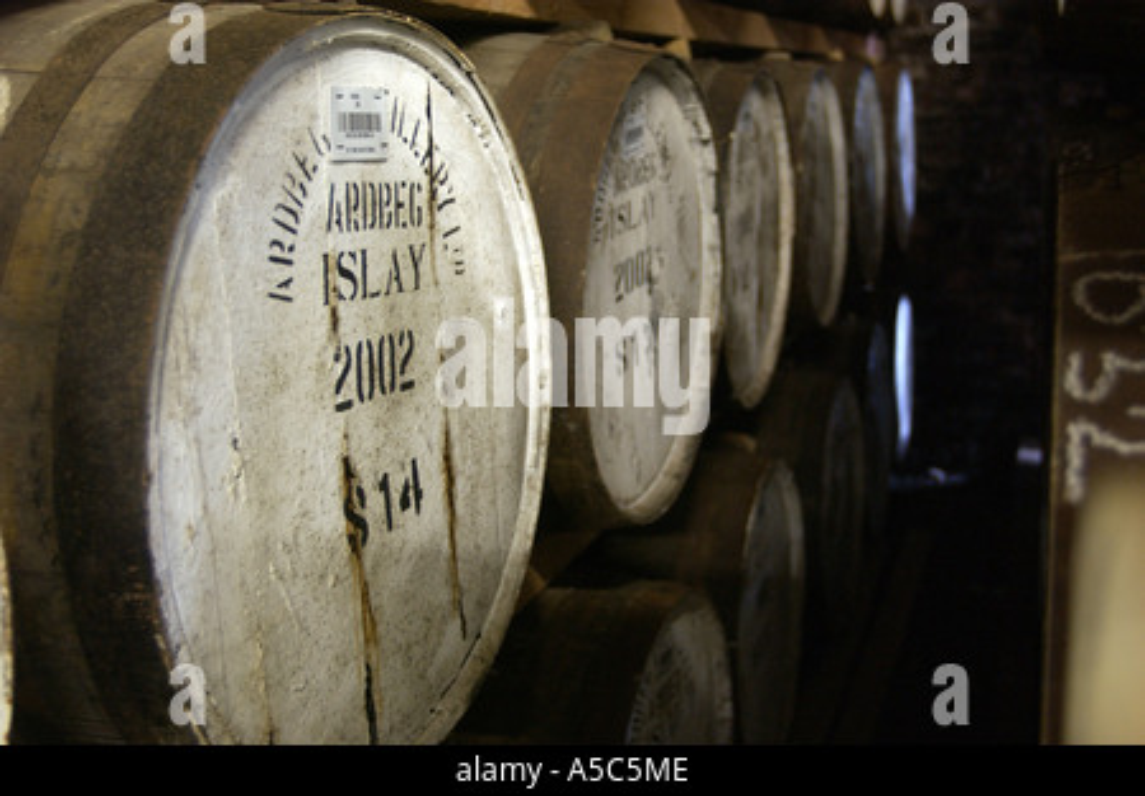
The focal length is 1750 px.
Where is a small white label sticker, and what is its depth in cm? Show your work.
Pixel: (357, 123)
Edge pixels: (349, 87), (362, 158)
Apparent size = √((362 − 349)² + (158 − 87)²) = 72 px
True size ≈ 6.0 cm
Distance from the camera = focal length × true size / apparent size = 1750 × 6.0 / 72 = 145.8 cm
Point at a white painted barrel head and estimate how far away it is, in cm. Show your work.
Pixel: (347, 398)
Edge pixels: (321, 738), (372, 16)
Apparent size = √((372 − 321)² + (738 − 16)²) = 724 px
True size ≈ 59.8 cm
Distance from the camera = focal length × true size / apparent size = 1750 × 59.8 / 724 = 144.5 cm
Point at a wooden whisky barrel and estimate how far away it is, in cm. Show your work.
Pixel: (619, 258)
Edge pixels: (589, 39), (645, 522)
Apparent size = √((645 − 589)² + (522 − 39)²) = 486 px
True size ≈ 52.1 cm
Distance from the camera = focal length × true size / apparent size = 1750 × 52.1 / 486 = 187.6 cm
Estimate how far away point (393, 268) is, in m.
1.514
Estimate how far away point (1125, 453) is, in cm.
155.7
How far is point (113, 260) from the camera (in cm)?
125.9
